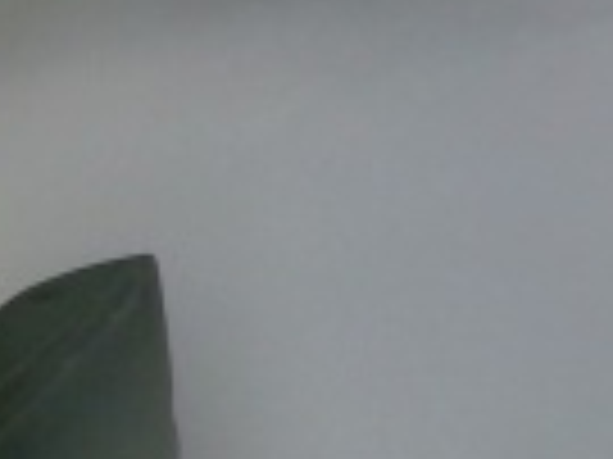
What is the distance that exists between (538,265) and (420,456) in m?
0.063

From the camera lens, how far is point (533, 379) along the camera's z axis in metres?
0.203

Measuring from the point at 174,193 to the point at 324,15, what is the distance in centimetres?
11.6

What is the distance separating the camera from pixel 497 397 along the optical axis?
0.202 m

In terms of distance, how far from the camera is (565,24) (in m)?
0.338

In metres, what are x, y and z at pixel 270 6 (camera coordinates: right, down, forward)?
(-0.012, -0.085, 0.390)

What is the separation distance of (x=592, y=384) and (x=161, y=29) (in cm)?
24.5

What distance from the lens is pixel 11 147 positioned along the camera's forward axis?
0.330 meters

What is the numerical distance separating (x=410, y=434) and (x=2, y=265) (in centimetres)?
12.9

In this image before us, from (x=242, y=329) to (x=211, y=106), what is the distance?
0.113 meters

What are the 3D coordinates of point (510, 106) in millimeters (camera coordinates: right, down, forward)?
(63, -38, 298)

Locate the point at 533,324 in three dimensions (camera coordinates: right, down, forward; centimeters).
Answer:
(5.1, 2.1, 21.7)

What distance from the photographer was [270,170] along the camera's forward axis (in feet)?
0.960

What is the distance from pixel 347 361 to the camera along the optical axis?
22.1 cm

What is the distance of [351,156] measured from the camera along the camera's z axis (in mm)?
291

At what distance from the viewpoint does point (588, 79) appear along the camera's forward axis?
0.996ft

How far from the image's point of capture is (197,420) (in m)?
0.215
